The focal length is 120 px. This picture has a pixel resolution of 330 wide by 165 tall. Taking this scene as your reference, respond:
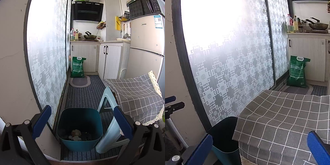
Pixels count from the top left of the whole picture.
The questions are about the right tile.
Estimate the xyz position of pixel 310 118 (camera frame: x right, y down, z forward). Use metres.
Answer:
(0.183, 0.100, 0.295)

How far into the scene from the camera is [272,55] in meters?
1.22

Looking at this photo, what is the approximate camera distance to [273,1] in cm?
118.4

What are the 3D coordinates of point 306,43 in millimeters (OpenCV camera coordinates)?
(746, -526, 1333)

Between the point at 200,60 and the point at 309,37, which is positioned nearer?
the point at 200,60

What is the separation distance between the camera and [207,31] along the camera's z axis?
58.4 cm

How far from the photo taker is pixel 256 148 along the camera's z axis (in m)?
0.27

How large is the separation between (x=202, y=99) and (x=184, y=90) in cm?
14.7

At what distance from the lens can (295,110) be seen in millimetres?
345

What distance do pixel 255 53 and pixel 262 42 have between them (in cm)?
15.8

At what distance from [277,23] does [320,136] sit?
1.42 m

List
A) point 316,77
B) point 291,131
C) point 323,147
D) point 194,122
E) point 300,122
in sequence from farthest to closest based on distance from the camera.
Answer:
point 316,77, point 194,122, point 300,122, point 291,131, point 323,147

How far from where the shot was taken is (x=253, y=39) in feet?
3.05

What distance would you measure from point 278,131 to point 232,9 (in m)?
0.78

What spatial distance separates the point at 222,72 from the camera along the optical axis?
27.92 inches

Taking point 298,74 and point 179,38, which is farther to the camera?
point 298,74

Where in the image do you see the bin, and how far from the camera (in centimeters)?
[225,142], 64.5 centimeters

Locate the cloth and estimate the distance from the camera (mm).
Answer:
(298,122), 287 mm

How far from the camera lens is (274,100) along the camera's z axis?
0.41m
